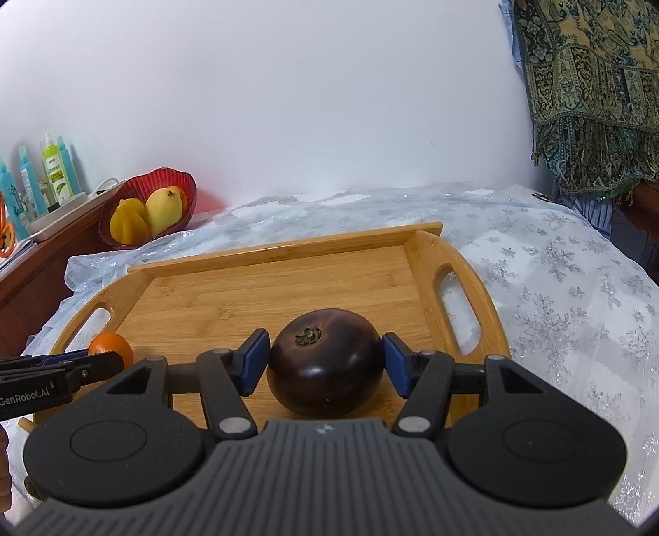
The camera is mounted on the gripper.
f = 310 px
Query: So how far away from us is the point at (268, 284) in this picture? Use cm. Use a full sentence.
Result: The point at (268, 284) lies at roughly 28.2 cm from the camera.
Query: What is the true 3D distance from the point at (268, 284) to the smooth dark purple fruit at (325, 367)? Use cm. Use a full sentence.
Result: The vector from the point at (268, 284) to the smooth dark purple fruit at (325, 367) has a length of 17.3 cm.
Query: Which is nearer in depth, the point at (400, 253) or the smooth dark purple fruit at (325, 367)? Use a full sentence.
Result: When the point at (400, 253) and the smooth dark purple fruit at (325, 367) are compared by distance to the camera, the closer is the smooth dark purple fruit at (325, 367).
